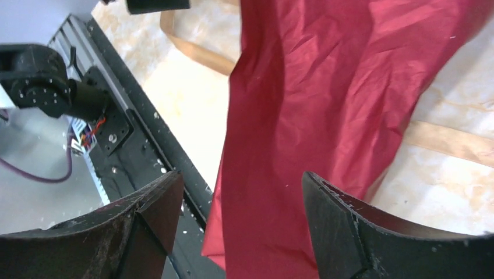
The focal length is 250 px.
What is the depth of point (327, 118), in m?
0.217
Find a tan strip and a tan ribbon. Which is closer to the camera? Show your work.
Tan strip: pixel (457, 143), depth ≈ 22.8 cm
Tan ribbon: pixel (206, 57), depth ≈ 38.0 cm
Compare the depths: 22.8 < 38.0
Answer: tan strip
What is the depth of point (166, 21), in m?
0.428
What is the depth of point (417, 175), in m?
0.236
